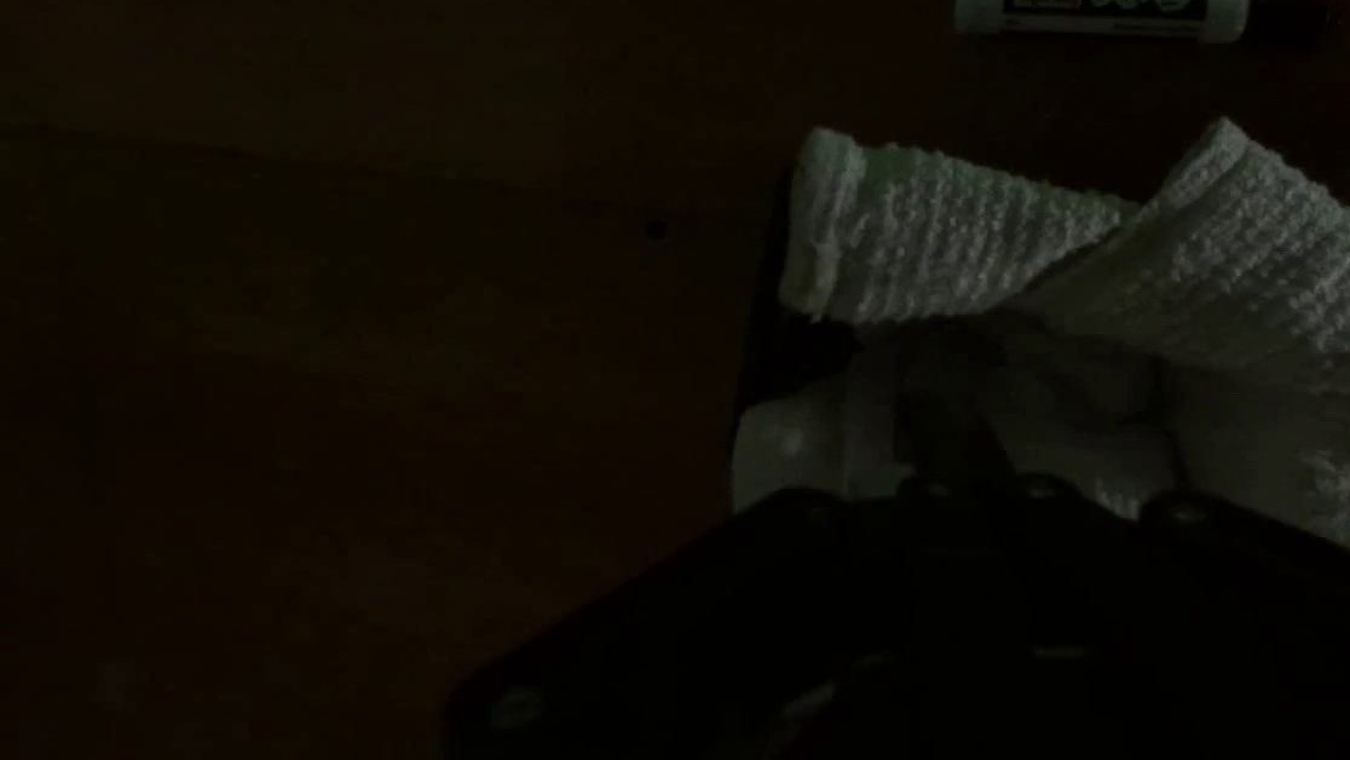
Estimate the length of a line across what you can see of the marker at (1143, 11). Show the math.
Physical size: about 12.2 cm
Edges: (955, 4), (1334, 19)
Size in the image = sqrt((1334 - 955)^2 + (19 - 4)^2) = 379 px
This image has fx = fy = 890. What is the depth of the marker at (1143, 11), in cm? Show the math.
Depth = focal length * physical size / size in the image = 890 * 12.2 / 379 = 28.6 cm
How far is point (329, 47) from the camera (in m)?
0.377
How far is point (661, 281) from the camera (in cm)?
37.3
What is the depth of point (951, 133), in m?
0.331
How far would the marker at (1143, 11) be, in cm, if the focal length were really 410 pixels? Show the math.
Depth = focal length * physical size / size in the image = 410 * 12.2 / 379 = 13.2 cm
